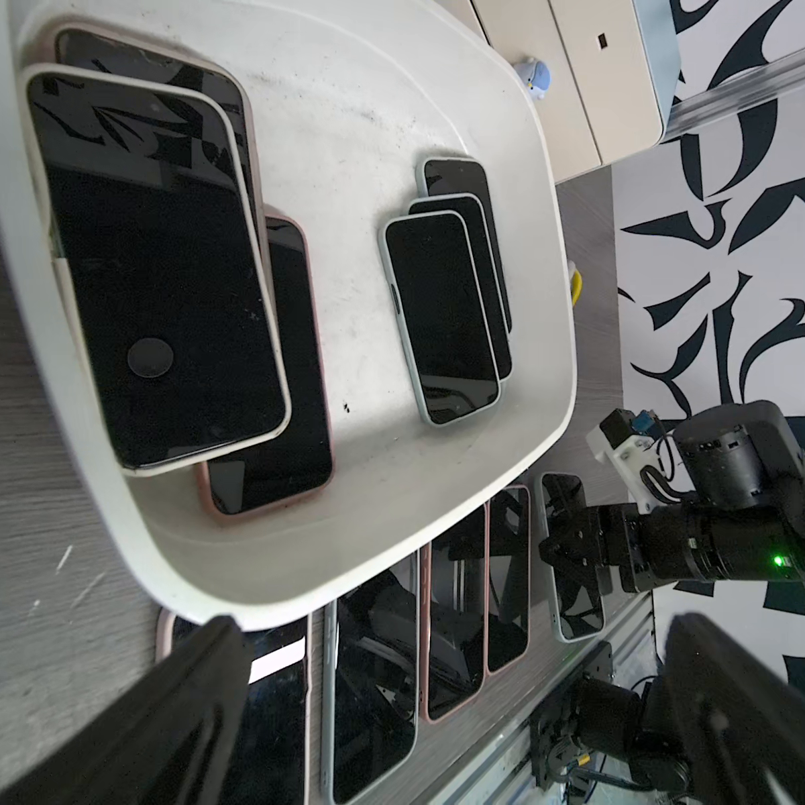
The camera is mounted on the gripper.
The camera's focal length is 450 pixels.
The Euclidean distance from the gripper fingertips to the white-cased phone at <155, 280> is 17.3 centimeters.
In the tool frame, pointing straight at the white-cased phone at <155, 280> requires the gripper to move up.
